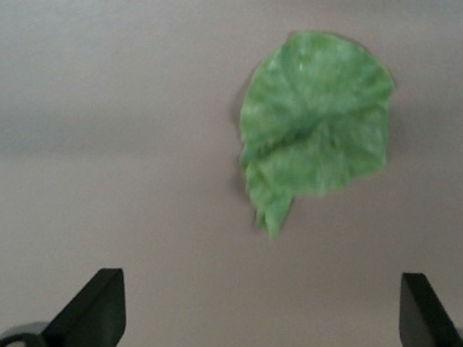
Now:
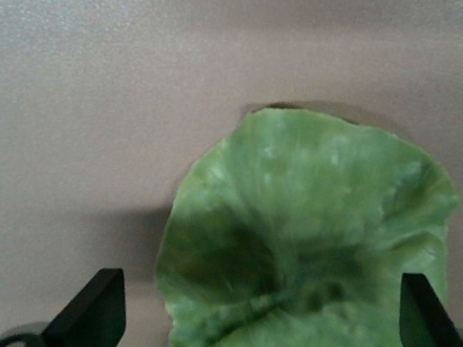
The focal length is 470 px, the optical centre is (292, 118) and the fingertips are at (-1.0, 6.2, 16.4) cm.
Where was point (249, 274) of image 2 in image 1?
[287, 117]
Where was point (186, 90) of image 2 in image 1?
[258, 27]
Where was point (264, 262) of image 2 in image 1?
[295, 112]
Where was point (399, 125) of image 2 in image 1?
[364, 46]
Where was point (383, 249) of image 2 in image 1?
[355, 110]
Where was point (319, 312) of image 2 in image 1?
[322, 140]
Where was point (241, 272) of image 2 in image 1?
[283, 117]
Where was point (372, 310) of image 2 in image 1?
[348, 141]
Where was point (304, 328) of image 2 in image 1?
[313, 147]
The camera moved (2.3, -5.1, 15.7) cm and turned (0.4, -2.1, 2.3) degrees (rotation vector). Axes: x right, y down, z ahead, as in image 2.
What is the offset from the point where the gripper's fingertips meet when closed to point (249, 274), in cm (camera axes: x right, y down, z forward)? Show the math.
Same point in image 1: (287, 117)
Lens distortion: small
Without the rotation = (287, 117) rotated by (-0.4, 2.1, -2.3) degrees = (304, 120)
Disparity in y = 120 - 274 = -154 px
Pixels from centre = 120 - 118 = 2 px
Depth = (focal length * move down - pixels from centre * move ahead) / disparity = (470 * (-5.1) - 2 * 15.7) / (-154) = (-2397 - 31.4) / (-154) = -2428.4 / (-154) = 15.8 cm
Right of the camera = (x - centre x) * depth / focal length = (249 - 292) * 15.8 / 470 = -1.4 cm
Down from the camera = (y - centre y) * depth / focal length = (274 - 118) * 15.8 / 470 = 5.2 cm
From the fingertips = (right, down, depth) - fingertips = (-1.4, 5.2, 15.8) - (-1.0, 6.2, 16.4) = (-0.4, -1.0, -0.6) cm
Would the fingertips close on that exact spot? maybe
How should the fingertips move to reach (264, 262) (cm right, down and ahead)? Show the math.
Same point in image 1: (295, 112)
Lens distortion: small
Without the rotation = (295, 112) rotated by (-0.4, 2.1, -2.3) degrees = (312, 115)
Disparity in y = 115 - 262 = -147 px
Pixels from centre = 115 - 118 = -3 px
Depth = (focal length * move down - pixels from centre * move ahead) / disparity = (470 * (-5.1) - (-3) * 15.7) / (-147) = (-2397 - (-47.1)) / (-147) = -2349.9 / (-147) = 16.0 cm
Right of the camera = (x - centre x) * depth / focal length = (264 - 292) * 16.0 / 470 = -1.0 cm
Down from the camera = (y - centre y) * depth / focal length = (262 - 118) * 16.0 / 470 = 4.9 cm
From the fingertips = (right, down, depth) - fingertips = (-1.0, 4.9, 16.0) - (-1.0, 6.2, 16.4) = (0.0, -1.3, -0.4) cm
Would the fingertips close on that exact spot? maybe
